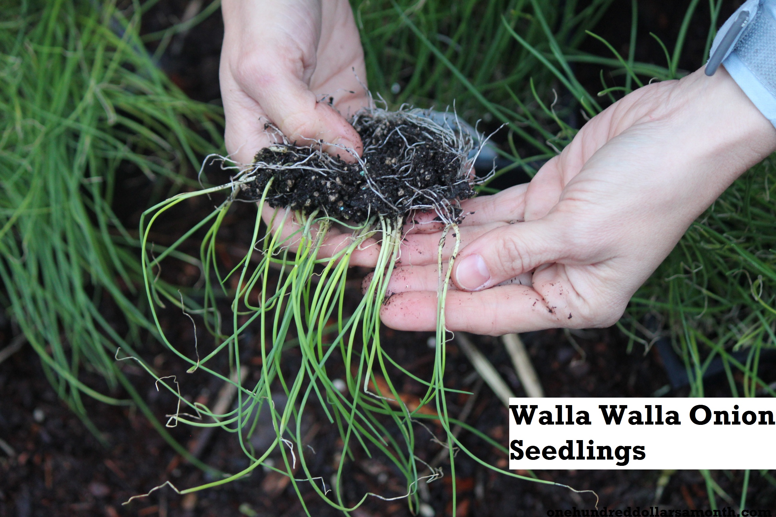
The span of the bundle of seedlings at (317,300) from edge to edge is 14.2 cm.
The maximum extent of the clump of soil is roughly 10.5 cm.
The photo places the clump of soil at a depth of 29.3 cm.
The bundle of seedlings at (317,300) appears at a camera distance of 27.8 cm.
